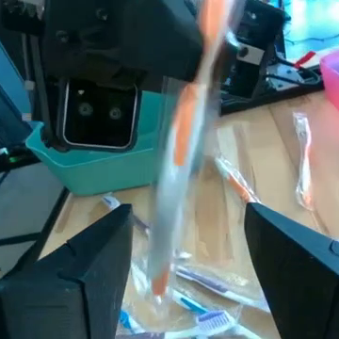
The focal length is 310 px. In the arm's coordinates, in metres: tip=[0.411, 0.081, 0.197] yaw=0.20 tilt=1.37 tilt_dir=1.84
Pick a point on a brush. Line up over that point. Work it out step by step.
Brush: pixel (183, 160)
Going straight down, the gripper lands at: (196, 219)
Offset right in the picture: about 0.003 m
Offset up in the picture: about -0.001 m
Picture right, in the arm's axes = (cos(yaw), sin(yaw)) = (cos(0.20), sin(0.20)) = (0.980, 0.199)
Picture up, in the arm's axes = (-sin(yaw), cos(yaw)) = (-0.199, 0.980)
Move = offset right * picture right + offset up * picture up = 0.003 * (0.980, 0.199) + (-0.001) * (-0.199, 0.980) = (0.003, 0.000) m
Goal = tip + move = (0.411, 0.081) + (0.003, 0.000) = (0.414, 0.081) m
Length of the move = sqrt(0.003^2 + 0.000^2) = 0.003 m
Lined up already (within 0.02 m)? 0.003 < 0.02, so yes
